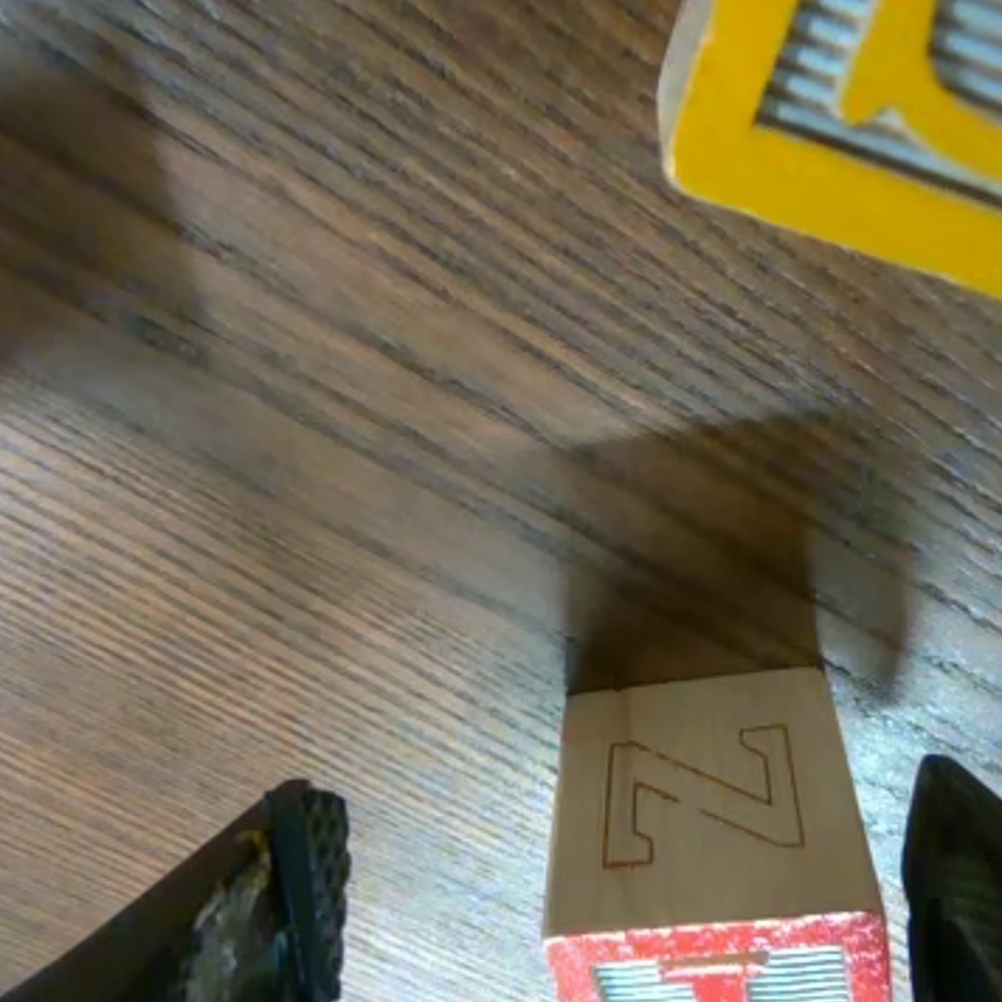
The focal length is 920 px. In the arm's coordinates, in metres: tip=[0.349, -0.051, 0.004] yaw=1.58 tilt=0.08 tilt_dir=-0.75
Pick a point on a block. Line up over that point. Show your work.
Block: at (713, 882)
Going straight down, the gripper lands at: (584, 830)
Gap right in the image ~ 0.012 m
Gap up in the image ~ 0.008 m (measured in the arm's xy plane; from this camera angle, the point appears below the landing spot)
Image right, in the arm's axes = (cos(yaw), sin(yaw)) = (cos(1.58), sin(1.58)) = (-0.009, 1.000)
Image up, in the arm's axes = (-sin(yaw), cos(yaw)) = (-1.000, -0.009)
Move = gap right * image right + gap up * image up = 0.012 * (-0.009, 1.000) + 0.008 * (-1.000, -0.009) = (-0.008, 0.012) m
New position = tip + move = (0.349, -0.051) + (-0.008, 0.012) = (0.341, -0.039) m
Length of the move = sqrt((-0.008)**2 + 0.012**2) = 0.014 m
Lined up before moving (within 0.02 m)? 0.014 < 0.02, so yes
